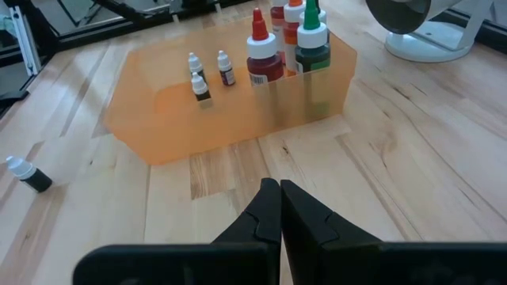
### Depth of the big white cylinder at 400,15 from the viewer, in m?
0.305

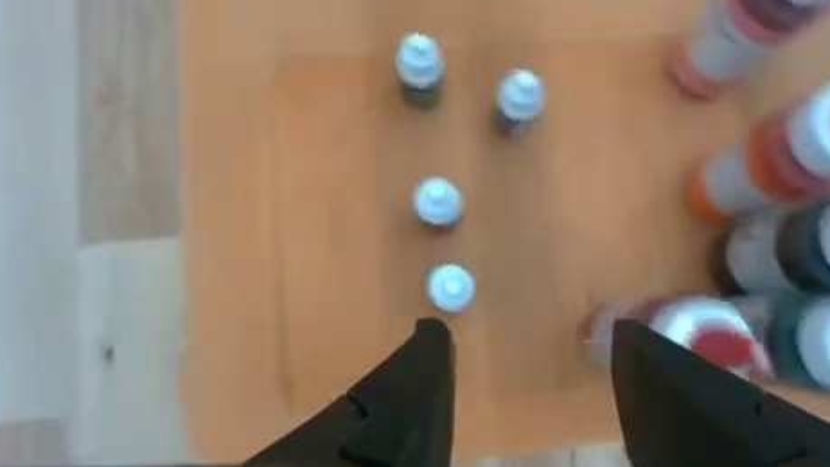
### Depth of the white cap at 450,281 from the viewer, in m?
0.237

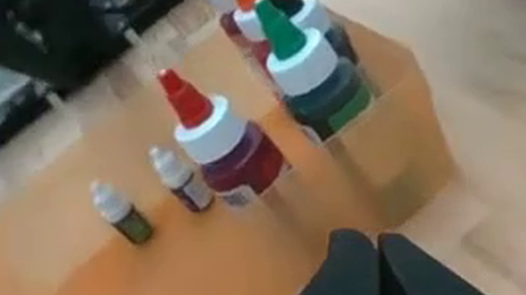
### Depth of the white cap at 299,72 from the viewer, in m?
0.261

